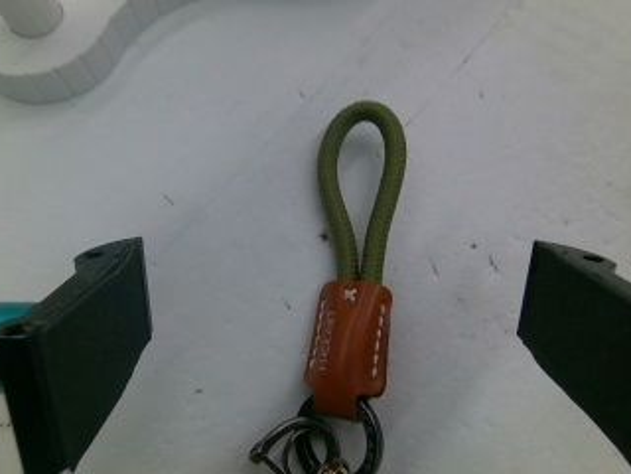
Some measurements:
For a two-finger grasp, how wide is the orange leather tag?
22 millimetres
Can u tell how long the orange leather tag is
39 millimetres
Depth reading at the orange leather tag?
119 millimetres
